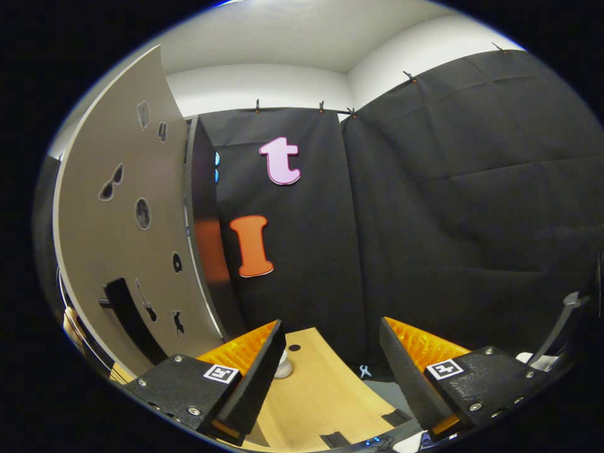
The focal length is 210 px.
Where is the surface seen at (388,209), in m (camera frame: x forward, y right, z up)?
(0.422, 0.196, 0.046)

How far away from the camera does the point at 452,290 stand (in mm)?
277

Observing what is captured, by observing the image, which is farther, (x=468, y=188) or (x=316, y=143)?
(x=316, y=143)

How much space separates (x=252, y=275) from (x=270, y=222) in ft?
0.46

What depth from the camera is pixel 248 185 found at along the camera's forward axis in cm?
42.4

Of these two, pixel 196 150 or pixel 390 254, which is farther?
pixel 390 254

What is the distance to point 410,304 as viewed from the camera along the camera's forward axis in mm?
374

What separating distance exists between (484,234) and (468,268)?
75 mm

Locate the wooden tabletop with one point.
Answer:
(314, 402)

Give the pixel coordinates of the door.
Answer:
(126, 240)

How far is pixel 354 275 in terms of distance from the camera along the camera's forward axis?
51.3 cm

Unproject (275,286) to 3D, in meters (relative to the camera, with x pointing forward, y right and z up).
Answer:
(0.443, -0.065, -0.157)

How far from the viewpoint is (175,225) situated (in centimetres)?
16.6

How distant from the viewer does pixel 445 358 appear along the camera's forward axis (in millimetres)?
57

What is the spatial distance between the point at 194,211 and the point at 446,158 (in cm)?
39.6

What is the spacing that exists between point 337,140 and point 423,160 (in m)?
0.26

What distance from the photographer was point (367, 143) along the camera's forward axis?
45.8 cm

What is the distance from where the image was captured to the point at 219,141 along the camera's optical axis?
15.79 inches
